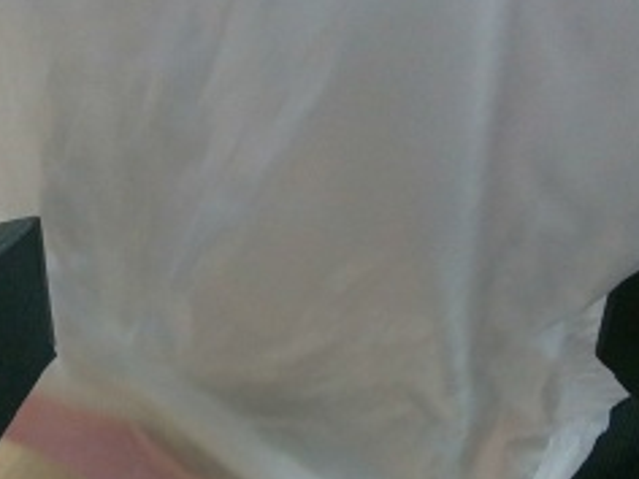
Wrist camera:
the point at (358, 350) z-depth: 127 mm.
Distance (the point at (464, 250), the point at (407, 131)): 24 mm.
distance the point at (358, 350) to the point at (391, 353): 7 mm.
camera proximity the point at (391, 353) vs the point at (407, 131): The point at (407, 131).
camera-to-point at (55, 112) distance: 123 mm.
